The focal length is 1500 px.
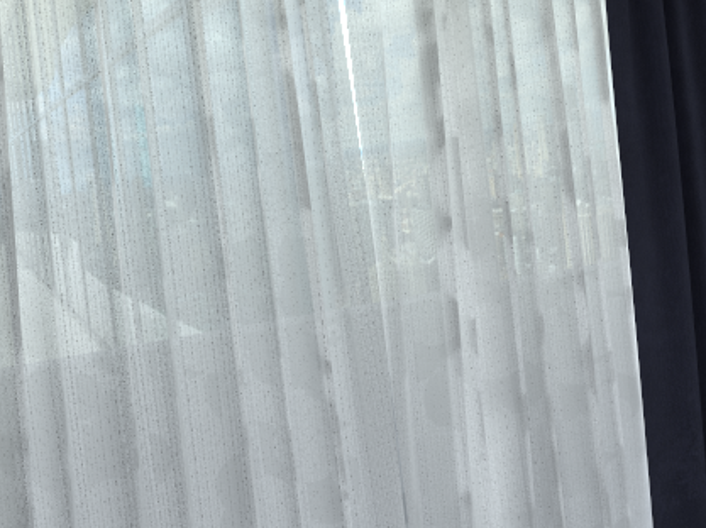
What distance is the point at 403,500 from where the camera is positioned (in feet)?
12.0

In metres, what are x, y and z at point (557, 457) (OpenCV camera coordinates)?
(0.51, 0.48, 3.70)

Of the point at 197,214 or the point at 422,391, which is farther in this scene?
the point at 422,391

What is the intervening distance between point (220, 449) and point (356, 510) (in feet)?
1.36

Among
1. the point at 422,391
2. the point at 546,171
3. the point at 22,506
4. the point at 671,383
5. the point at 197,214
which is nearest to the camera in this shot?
the point at 22,506

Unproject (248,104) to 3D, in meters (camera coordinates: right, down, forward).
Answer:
(-0.21, -0.33, 3.09)

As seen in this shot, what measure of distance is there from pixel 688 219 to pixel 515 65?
0.76 metres

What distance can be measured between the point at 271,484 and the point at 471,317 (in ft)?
2.23

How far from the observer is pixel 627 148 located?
155 inches

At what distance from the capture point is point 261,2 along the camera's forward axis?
10.3 feet

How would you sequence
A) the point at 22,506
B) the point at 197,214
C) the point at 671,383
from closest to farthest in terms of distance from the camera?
1. the point at 22,506
2. the point at 197,214
3. the point at 671,383

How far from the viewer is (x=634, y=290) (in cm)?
394

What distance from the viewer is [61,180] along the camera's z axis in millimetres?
2842

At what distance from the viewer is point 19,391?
2656mm

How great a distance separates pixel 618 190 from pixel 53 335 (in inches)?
68.0

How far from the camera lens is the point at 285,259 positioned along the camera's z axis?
10.4 feet

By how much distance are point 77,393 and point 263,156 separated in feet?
2.14

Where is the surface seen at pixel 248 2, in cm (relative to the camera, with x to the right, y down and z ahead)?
(-22, -55, 315)

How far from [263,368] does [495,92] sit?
94cm

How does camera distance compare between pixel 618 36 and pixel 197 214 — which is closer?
pixel 197 214

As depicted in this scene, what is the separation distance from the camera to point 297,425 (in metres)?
3.19

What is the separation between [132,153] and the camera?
9.57 feet

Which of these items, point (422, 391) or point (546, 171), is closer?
point (422, 391)
